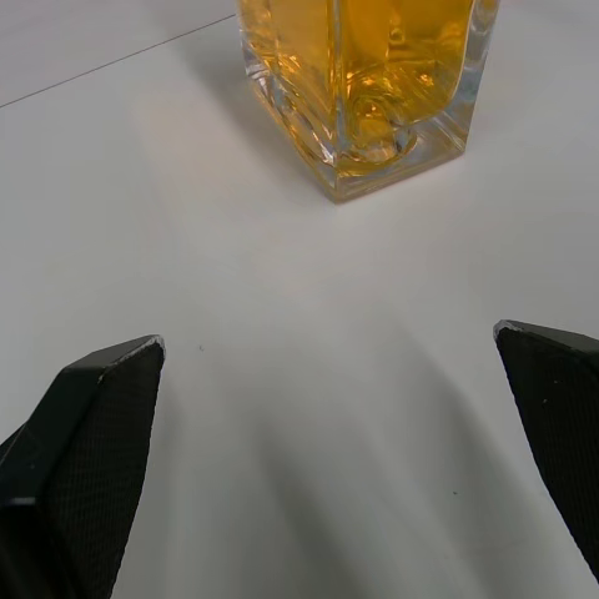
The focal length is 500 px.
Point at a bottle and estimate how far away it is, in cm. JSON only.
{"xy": [350, 115], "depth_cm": 14.5}
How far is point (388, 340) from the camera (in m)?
0.132
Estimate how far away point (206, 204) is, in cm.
16.9
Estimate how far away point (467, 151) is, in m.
0.170
